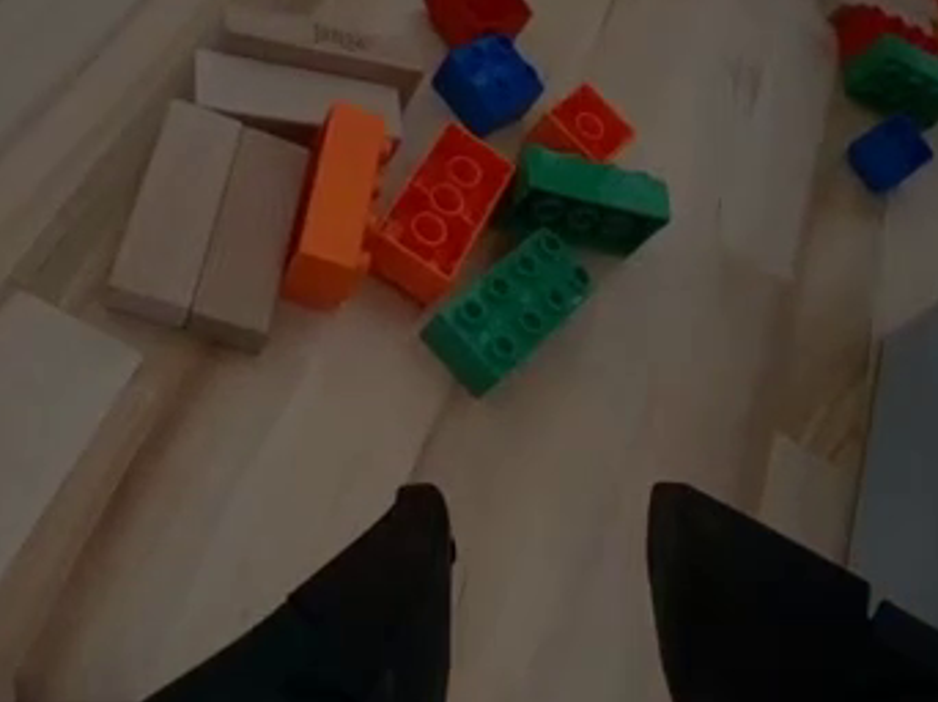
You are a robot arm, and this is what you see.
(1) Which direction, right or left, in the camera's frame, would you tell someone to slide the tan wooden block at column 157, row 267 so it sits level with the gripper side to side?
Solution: Right
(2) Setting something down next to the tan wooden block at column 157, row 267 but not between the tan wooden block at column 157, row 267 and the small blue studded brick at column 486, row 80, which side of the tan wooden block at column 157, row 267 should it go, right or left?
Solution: Left
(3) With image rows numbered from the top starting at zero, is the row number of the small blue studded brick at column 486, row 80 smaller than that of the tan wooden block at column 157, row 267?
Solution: Yes
